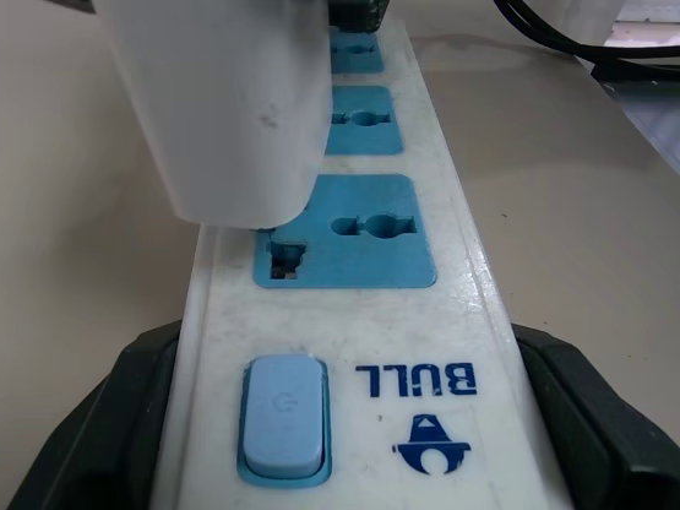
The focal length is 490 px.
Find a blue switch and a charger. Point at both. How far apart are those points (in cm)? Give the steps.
Blue switch: pixel (284, 417), depth ~ 6.4 cm
Charger: pixel (227, 104), depth ~ 5.8 cm
Difference across the image ~ 4.0 cm
Depth difference = 6.4 - 5.8 = 0.6 cm
Total distance = sqrt(difference across the image**2 + depth difference**2) = sqrt(4.0**2 + 0.6**2) = 4.0 cm
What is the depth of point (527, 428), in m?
0.07
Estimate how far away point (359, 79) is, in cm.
12.5
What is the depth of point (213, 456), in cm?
6.4
